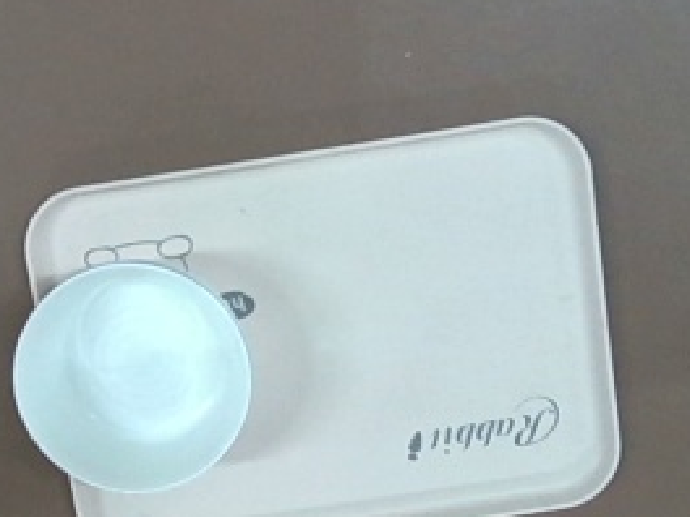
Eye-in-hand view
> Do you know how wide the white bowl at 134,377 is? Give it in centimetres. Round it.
12 cm
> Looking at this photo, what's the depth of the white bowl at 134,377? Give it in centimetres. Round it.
54 cm
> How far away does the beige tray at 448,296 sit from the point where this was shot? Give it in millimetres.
552 mm
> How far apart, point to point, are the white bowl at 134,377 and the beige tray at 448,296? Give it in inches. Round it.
7 in
